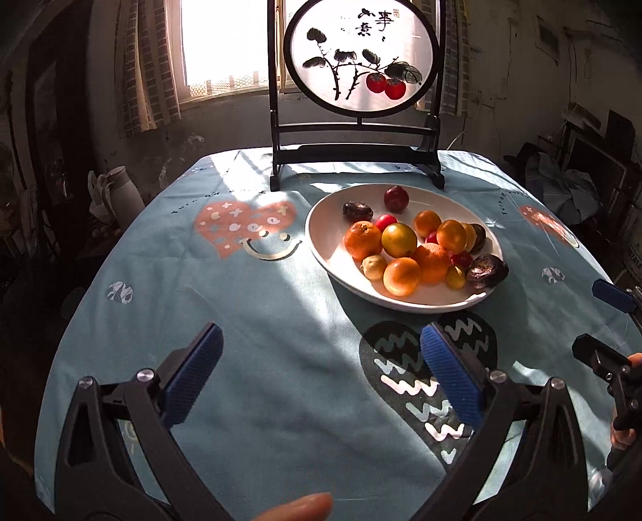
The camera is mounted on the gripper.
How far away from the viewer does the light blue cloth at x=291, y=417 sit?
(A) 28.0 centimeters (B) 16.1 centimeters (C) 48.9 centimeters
(B)

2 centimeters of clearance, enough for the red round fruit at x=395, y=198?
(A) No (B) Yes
(A)

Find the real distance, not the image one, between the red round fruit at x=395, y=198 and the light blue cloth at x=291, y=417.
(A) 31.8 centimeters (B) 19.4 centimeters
(A)

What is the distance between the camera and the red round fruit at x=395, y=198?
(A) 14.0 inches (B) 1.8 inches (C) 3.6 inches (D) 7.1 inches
(A)

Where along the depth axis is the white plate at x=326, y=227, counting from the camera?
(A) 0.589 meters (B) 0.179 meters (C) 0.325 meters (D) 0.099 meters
(C)

